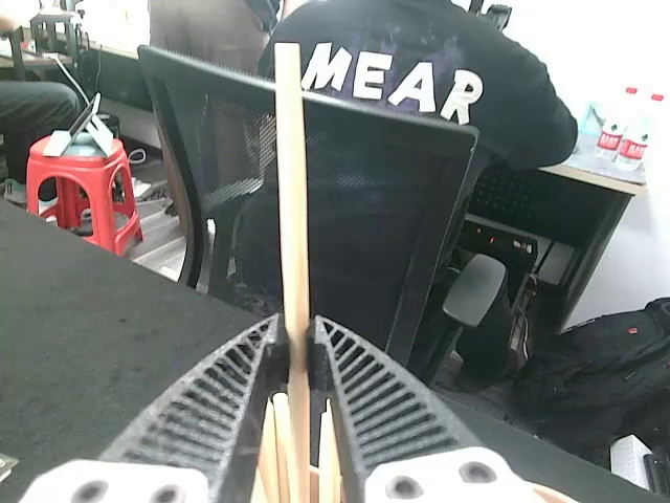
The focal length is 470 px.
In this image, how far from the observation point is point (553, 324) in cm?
162.1

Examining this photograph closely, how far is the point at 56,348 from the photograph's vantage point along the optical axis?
42.4 cm

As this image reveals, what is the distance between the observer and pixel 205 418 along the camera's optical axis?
90 millimetres

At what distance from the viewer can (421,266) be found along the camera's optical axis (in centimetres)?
59.6

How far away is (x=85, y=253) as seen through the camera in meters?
0.548

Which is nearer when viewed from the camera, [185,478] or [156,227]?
[185,478]

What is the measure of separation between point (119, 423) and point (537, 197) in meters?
1.486

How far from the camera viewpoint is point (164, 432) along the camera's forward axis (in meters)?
0.086

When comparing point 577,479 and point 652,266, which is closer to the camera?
point 577,479

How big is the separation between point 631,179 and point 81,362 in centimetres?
136.4

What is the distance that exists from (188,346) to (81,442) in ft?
0.384

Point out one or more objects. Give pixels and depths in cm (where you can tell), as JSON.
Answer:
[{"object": "red stool", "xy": [85, 169], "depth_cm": 144.1}, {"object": "desk", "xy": [592, 177], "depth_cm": 129.1}, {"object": "mesh office chair", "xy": [398, 210]}]

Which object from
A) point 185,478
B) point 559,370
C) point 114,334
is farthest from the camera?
point 559,370

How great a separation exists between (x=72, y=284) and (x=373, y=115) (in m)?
0.365

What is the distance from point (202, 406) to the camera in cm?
9.3

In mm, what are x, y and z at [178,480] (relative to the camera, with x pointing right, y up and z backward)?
(-23, -36, -73)

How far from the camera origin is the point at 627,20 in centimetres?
128.5

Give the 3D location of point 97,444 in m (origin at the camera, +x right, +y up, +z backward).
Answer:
(-0.170, -0.147, -0.351)
